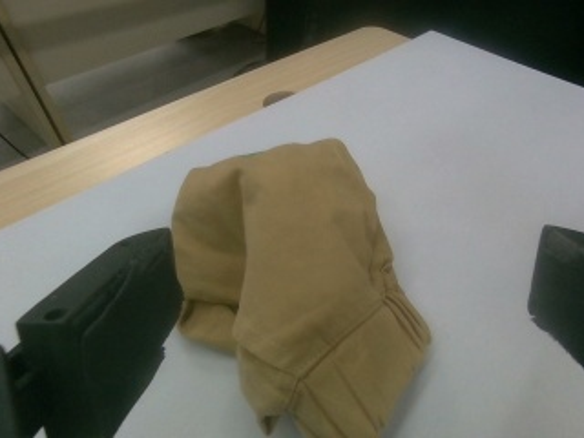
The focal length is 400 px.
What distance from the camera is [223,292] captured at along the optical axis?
0.735 feet

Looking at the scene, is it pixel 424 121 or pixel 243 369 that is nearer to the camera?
pixel 243 369

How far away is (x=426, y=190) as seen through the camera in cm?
31.2

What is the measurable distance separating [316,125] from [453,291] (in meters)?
0.20

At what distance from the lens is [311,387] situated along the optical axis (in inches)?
5.94

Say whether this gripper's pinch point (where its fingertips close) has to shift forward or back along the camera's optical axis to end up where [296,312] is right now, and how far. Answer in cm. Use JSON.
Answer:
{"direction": "forward", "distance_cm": 4.9}

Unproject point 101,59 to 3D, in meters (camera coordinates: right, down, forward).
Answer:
(-0.618, -0.520, 1.317)

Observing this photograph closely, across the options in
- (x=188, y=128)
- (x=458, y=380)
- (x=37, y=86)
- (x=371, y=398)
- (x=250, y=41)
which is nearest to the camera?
(x=371, y=398)

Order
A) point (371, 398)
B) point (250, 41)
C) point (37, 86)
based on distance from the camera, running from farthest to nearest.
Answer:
point (250, 41) > point (37, 86) > point (371, 398)

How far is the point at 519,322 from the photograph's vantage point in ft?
0.77

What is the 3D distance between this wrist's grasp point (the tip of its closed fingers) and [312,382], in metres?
0.07

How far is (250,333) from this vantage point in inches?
6.38

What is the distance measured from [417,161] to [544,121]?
157 mm

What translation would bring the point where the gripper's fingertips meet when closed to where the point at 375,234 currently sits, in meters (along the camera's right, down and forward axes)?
(0.029, 0.001, 0.101)

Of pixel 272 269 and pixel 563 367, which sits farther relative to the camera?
pixel 563 367

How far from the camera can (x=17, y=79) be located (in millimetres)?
1187

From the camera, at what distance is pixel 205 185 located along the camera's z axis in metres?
0.22

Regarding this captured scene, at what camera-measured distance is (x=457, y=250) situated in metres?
0.27

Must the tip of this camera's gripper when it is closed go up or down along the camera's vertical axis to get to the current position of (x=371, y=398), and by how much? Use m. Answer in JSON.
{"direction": "down", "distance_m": 0.064}

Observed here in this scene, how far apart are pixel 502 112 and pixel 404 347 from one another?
12.33 inches

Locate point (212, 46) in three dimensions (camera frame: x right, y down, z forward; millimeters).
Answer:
(-369, -807, 1869)

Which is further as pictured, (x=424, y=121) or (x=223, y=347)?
(x=424, y=121)

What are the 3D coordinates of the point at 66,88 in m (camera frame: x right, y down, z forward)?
(-0.883, -0.513, 1.598)

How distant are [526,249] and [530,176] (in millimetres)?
85

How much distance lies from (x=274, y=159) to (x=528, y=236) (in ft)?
0.66

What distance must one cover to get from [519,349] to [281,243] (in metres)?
0.16

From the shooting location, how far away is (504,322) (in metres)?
0.23
